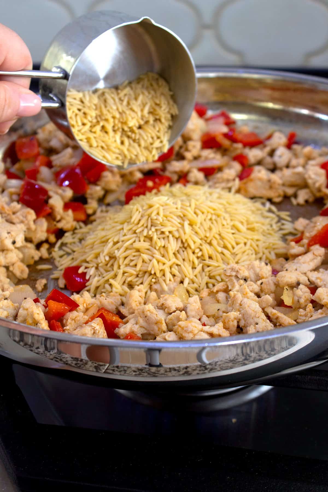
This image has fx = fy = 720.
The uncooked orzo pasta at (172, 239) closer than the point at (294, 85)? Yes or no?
yes
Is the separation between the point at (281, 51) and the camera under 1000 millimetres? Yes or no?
yes
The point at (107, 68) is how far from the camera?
Close to 45.2 centimetres.
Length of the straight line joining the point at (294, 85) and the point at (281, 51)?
~8.6 centimetres
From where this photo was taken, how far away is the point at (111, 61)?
I'd estimate 45.2 centimetres.
